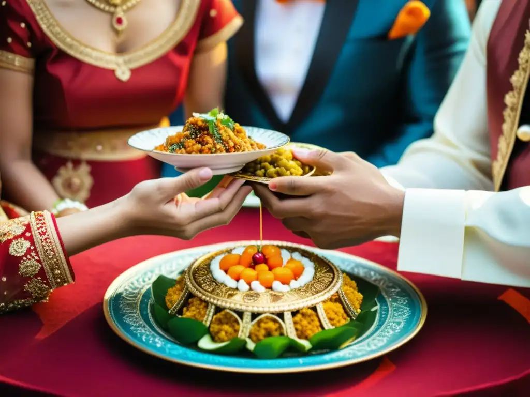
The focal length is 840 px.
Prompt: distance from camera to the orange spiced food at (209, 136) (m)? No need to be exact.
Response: 0.95

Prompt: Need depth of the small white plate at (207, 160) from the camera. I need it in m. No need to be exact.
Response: 0.92

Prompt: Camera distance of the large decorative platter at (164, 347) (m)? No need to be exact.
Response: 0.86

